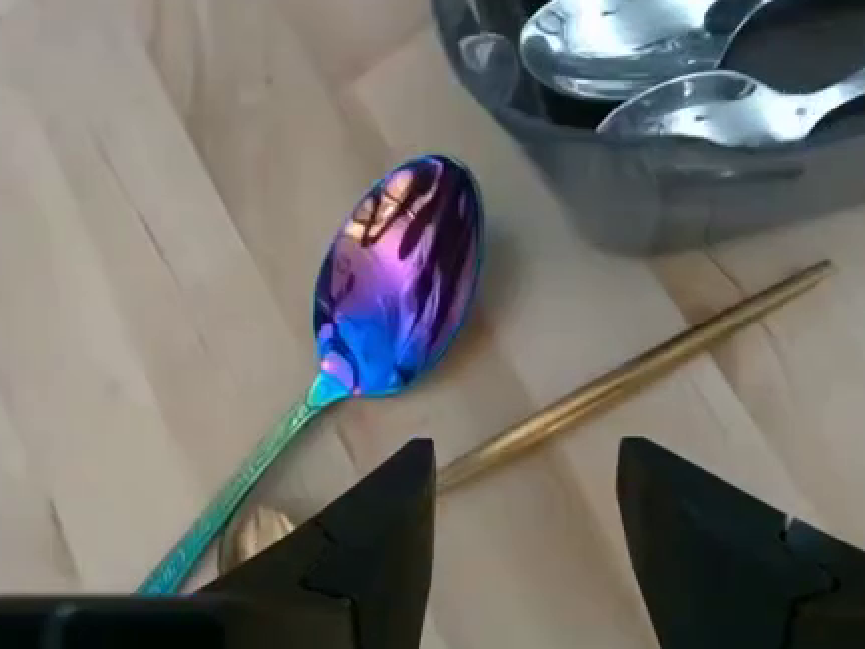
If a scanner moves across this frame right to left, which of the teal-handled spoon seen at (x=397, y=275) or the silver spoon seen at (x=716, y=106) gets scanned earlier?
the silver spoon
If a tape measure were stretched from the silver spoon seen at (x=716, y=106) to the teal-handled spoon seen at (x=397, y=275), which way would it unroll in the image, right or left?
left
